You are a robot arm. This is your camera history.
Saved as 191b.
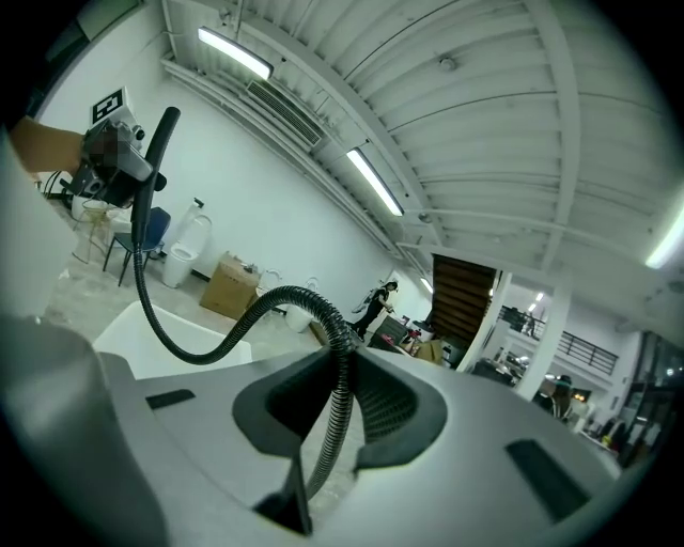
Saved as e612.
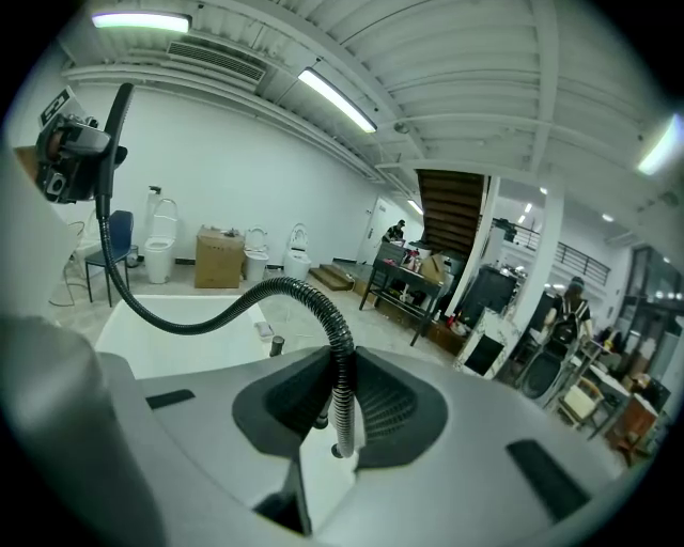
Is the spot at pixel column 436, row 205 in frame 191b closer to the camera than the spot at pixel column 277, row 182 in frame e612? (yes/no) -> yes
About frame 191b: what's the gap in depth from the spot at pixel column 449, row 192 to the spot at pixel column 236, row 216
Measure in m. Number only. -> 0.5
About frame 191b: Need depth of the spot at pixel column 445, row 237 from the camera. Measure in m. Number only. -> 2.6
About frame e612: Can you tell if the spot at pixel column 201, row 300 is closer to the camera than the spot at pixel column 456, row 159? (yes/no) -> yes
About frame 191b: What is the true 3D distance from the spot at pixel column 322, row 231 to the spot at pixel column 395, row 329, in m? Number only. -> 2.3
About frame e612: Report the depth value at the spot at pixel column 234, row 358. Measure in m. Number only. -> 0.7
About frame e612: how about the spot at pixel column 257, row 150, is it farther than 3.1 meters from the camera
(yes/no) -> no
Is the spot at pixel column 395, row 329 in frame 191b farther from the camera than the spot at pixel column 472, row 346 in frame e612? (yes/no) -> yes
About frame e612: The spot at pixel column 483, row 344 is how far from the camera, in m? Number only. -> 1.3
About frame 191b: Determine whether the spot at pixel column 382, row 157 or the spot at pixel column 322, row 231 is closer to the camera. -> spot at pixel column 382, row 157
